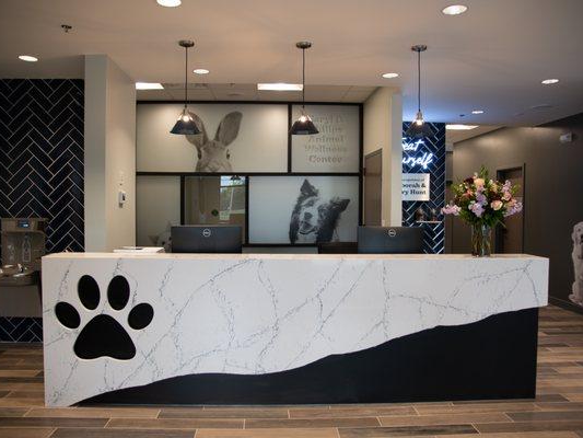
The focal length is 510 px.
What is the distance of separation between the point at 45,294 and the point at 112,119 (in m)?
1.92

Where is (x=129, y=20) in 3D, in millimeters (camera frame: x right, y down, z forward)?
(-1161, -1423, 3642)

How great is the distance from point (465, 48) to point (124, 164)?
3.38 meters

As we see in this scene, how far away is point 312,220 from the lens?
7.09 metres

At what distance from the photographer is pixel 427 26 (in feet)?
12.3

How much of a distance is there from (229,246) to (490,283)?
1.90 meters

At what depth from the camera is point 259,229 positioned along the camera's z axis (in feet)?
23.3

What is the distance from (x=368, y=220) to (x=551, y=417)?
11.9ft

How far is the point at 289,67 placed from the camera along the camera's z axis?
4840 mm

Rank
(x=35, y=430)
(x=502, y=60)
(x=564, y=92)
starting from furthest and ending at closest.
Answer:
(x=564, y=92) → (x=502, y=60) → (x=35, y=430)

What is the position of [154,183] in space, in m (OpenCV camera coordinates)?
(-1.89, -0.49, 7.03)

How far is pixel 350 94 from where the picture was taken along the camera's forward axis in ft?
21.4

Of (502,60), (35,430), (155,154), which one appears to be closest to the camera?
(35,430)

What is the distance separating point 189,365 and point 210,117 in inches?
167

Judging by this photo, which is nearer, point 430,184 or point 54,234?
point 54,234

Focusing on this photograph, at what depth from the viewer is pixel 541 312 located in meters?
7.06

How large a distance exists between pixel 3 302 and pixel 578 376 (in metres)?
5.35

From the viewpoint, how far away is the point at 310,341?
351cm

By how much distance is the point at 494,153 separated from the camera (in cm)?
930

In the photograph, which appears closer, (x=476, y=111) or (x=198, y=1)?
(x=198, y=1)

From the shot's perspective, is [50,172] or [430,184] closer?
[50,172]

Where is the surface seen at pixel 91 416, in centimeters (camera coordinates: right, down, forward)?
(-133, 131, 336)

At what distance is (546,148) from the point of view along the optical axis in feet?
25.6
